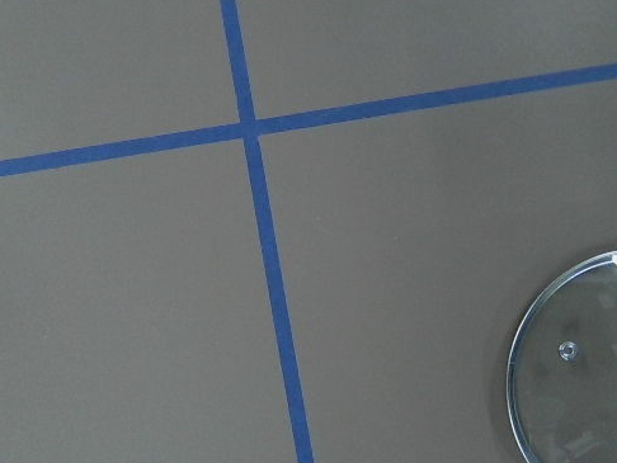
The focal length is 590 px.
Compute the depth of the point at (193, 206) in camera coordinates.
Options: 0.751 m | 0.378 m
0.378 m
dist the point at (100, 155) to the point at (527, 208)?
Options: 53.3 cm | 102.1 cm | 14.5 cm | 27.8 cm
27.8 cm
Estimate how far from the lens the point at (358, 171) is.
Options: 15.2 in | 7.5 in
15.2 in
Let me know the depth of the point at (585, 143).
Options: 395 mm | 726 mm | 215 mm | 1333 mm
395 mm
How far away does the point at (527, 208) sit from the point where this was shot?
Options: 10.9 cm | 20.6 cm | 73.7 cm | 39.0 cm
39.0 cm
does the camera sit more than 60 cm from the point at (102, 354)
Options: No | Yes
No
